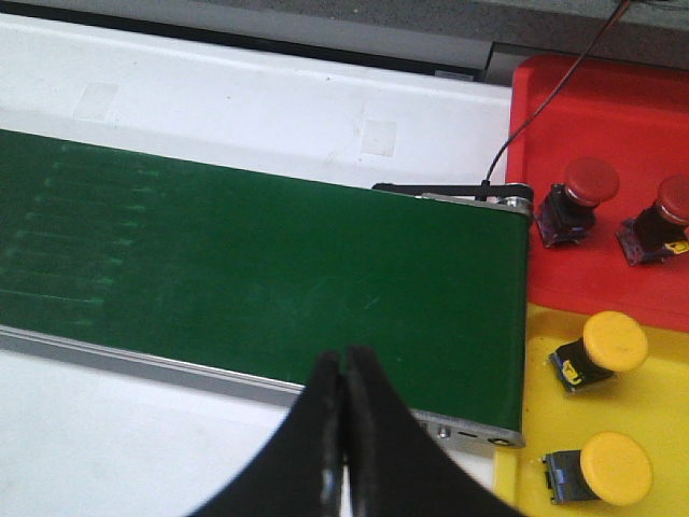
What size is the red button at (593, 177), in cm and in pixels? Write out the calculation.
Actual span ≈ 3.6 cm
Endpoints: (567, 190), (613, 169)
Span in the image = sqrt((613 - 567)^2 + (190 - 169)^2) = 51 px
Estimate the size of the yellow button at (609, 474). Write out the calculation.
Actual span ≈ 3.6 cm
Endpoints: (593, 491), (639, 445)
Span in the image = sqrt((639 - 593)^2 + (491 - 445)^2) = 65 px
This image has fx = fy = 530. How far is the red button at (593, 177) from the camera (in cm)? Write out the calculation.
Distance = focal length * actual span / span in the image = 530 * 3.6 / 51 = 37.4 cm
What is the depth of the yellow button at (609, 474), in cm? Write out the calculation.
Distance = focal length * actual span / span in the image = 530 * 3.6 / 65 = 29.4 cm
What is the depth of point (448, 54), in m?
0.52
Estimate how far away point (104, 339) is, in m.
0.33
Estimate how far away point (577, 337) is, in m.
0.39
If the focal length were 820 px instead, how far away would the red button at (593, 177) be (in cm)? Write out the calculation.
Distance = focal length * actual span / span in the image = 820 * 3.6 / 51 = 57.9 cm
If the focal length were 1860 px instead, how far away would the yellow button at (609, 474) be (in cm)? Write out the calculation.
Distance = focal length * actual span / span in the image = 1860 * 3.6 / 65 = 103.0 cm
